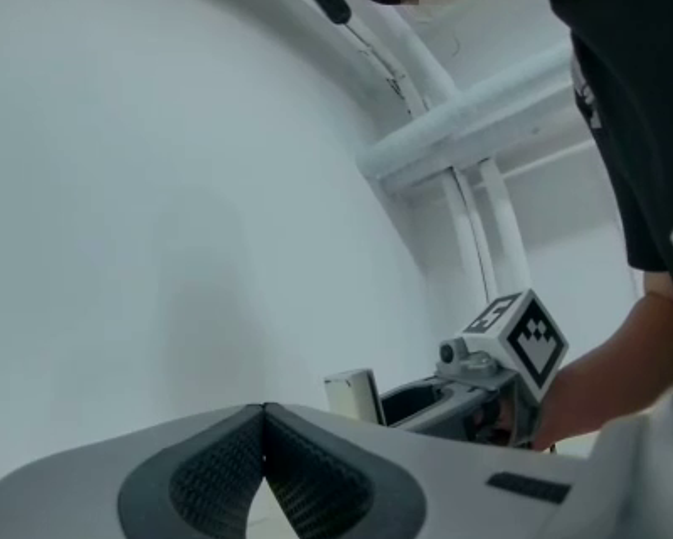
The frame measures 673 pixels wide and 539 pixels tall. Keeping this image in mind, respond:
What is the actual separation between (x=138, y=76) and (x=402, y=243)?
1346 mm

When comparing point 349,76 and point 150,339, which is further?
point 349,76

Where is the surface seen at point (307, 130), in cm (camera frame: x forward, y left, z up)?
(100.8, 10.0, 58.4)

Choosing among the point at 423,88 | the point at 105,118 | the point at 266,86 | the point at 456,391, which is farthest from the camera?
the point at 423,88

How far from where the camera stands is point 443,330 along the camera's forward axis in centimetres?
146.2

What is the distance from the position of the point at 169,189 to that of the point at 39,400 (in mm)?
501

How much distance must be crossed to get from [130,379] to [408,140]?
1.342 meters

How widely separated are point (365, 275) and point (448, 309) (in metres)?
0.721

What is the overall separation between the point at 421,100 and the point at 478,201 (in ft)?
2.187

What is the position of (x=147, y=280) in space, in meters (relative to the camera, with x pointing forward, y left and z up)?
(0.399, 0.360, -0.016)

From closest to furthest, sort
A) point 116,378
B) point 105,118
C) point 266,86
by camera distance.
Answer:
point 116,378 → point 105,118 → point 266,86

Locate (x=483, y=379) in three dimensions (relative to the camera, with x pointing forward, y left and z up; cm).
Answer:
(20.4, -13.0, -9.0)

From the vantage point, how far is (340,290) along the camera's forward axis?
0.871m

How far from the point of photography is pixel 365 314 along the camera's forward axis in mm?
958

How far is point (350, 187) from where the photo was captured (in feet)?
3.735

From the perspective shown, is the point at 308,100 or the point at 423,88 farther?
the point at 423,88

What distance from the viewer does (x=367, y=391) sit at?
0.639ft

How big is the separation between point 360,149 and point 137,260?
127.4 cm

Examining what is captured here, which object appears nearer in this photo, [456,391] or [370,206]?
[456,391]

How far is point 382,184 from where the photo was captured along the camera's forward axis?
144.0 centimetres

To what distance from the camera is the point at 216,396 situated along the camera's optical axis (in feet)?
1.456

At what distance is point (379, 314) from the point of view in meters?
1.035

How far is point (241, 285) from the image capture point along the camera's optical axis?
56.9 cm
